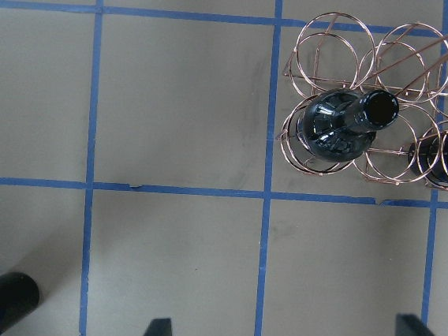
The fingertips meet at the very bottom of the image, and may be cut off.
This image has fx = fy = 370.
Prompt: Work out how far left or right the bottle located at <339, 124> is from the claw. In cm, please.
Response: Right 6.1 centimeters.

Prompt: Give the vertical distance between the gripper's pointing direction and the bottle located at <339, 124> in the hand-mounted camera view. In cm, please.
Response: Up 9.6 centimeters.

Prompt: Is the gripper going to be short of the bottle located at <339, 124> even after moving 28 centimeters in the direction it points? (Y/N)
Response: N.

